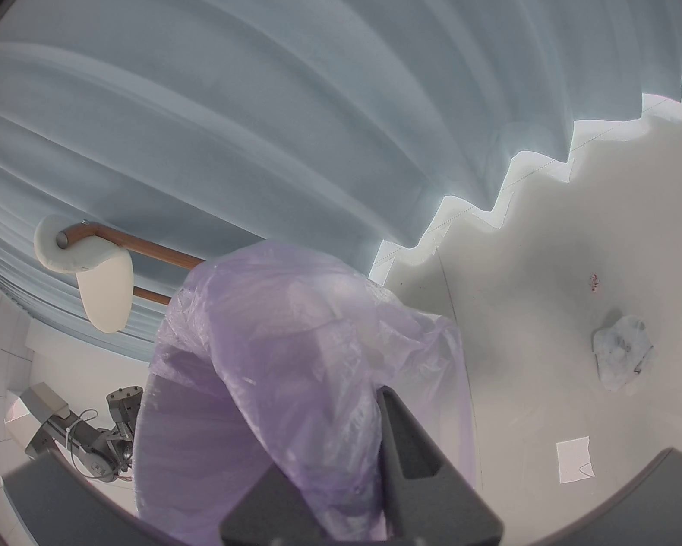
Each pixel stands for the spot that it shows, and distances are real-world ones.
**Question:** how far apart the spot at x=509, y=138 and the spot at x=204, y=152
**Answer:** 627 millimetres.

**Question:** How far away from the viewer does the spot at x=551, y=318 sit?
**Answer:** 280 millimetres.

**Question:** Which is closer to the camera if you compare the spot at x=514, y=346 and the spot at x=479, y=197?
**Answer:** The spot at x=514, y=346.

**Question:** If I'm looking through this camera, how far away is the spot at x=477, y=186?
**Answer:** 369 millimetres.

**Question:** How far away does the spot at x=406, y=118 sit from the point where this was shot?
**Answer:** 312 millimetres.

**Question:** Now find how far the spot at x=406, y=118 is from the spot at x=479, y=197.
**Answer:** 220 millimetres.

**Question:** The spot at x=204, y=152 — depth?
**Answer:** 374 millimetres.

